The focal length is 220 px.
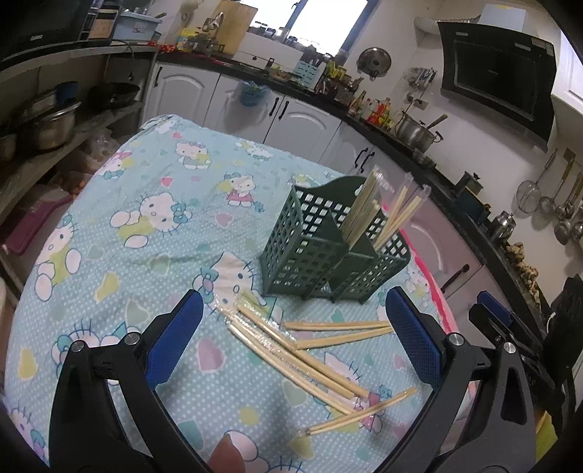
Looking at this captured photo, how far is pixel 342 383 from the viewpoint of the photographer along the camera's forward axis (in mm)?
216

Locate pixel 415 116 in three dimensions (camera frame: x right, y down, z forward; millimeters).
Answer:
(988, -914, 1405)

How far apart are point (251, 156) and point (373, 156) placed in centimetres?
70.7

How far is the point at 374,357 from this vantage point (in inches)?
10.51

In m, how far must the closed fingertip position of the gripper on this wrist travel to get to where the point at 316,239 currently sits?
0.10

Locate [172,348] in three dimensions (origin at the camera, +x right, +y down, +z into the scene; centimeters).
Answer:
(-4.9, 4.8, 7.4)

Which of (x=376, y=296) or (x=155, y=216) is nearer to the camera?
(x=155, y=216)

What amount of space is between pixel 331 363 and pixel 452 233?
590 millimetres

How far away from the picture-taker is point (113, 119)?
28.29 inches

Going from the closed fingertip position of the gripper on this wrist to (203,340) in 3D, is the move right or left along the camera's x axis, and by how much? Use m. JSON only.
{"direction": "left", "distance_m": 0.089}

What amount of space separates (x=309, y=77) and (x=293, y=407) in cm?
199.1

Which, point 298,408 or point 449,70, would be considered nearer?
point 298,408

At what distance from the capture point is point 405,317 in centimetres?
9.0

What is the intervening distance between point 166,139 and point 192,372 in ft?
1.66

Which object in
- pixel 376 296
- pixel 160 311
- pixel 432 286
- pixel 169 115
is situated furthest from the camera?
pixel 169 115

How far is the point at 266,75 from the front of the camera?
1.30m

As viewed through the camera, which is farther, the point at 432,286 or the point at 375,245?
the point at 432,286

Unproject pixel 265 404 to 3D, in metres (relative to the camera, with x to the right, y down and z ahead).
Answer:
(-0.026, 0.171, 0.172)

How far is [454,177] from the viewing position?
1.08 m

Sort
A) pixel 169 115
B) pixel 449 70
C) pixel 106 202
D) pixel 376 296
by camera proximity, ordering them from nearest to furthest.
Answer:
pixel 106 202 → pixel 376 296 → pixel 169 115 → pixel 449 70

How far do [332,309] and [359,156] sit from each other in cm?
99.5

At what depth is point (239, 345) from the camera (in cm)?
21.2

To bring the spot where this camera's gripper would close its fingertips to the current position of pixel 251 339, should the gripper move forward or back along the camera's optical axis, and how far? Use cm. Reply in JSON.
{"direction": "forward", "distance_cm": 9.1}

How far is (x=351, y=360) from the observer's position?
0.825 feet

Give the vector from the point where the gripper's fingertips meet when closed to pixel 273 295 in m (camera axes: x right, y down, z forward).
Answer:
(-0.023, 0.048, 0.152)

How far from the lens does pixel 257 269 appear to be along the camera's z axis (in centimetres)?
30.5

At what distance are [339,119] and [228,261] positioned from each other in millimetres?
1360
